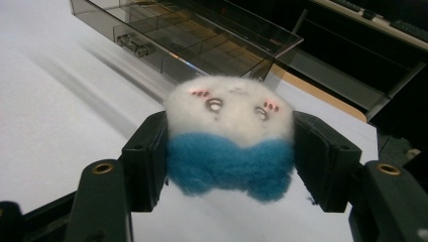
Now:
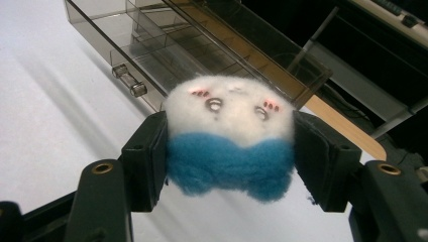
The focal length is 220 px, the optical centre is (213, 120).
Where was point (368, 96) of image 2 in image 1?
[348, 88]
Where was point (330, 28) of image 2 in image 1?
[302, 31]
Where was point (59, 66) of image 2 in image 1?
[63, 58]
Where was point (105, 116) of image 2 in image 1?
[110, 93]
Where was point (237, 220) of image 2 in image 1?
hidden
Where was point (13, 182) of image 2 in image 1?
[38, 142]
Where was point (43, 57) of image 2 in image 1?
[48, 53]
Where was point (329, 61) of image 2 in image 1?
[306, 61]
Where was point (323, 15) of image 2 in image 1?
[294, 20]
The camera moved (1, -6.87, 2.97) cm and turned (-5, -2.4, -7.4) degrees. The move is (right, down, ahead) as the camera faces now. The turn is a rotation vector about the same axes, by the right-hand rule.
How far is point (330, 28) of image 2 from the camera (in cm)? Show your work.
Match in image 1: (302, 31)
Lens distortion: small
With the camera's turn undone = (302, 31) rotated by (5, 2.4, 7.4) degrees = (329, 20)
Disparity in y = 20 - 28 = -8 px, too small to triangulate
Depth by eye ≈ 141.6 cm
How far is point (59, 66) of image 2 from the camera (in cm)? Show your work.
Match in image 1: (63, 58)
Lens distortion: small
With the camera's turn undone = (63, 58) rotated by (5, 2.4, 7.4) degrees = (82, 20)
Disparity in y = 20 - 66 = -46 px
Pixels from centre = 20 - 120 = -100 px
Depth = (focal length × move down - pixels from centre × move ahead) / disparity = (220 × (-6.87) - (-100) × 2.97) / (-46) = (-1511.4 - (-297)) / (-46) = -1214.4 / (-46) = 26.4 cm
